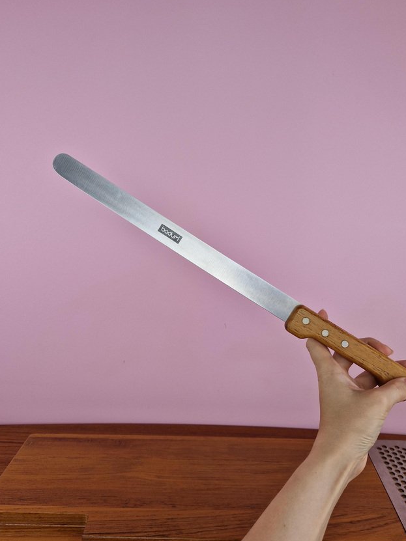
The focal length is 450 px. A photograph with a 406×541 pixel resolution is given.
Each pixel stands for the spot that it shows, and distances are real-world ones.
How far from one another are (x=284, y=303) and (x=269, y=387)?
29cm

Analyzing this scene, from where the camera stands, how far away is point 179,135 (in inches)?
27.9

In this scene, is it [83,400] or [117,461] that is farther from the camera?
[83,400]

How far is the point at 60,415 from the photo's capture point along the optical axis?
0.83 metres

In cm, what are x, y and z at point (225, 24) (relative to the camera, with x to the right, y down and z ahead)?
(3, -37, 68)

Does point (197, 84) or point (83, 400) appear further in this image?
point (83, 400)

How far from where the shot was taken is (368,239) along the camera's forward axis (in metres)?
0.73

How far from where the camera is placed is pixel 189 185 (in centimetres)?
73

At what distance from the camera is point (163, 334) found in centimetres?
79

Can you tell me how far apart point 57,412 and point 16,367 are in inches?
4.4

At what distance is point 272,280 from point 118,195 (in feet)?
1.01

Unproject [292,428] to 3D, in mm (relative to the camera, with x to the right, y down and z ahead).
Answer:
(170, 298, 825)

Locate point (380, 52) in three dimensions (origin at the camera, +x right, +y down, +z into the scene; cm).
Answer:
(27, -33, 68)

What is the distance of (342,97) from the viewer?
2.27ft

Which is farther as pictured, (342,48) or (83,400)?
(83,400)

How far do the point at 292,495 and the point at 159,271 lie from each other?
41 centimetres

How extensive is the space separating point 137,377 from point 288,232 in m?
0.37

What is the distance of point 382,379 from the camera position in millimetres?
574

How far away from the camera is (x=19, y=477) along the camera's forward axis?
2.09 ft

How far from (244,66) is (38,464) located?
0.68 meters

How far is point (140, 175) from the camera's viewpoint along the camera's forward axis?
2.37ft
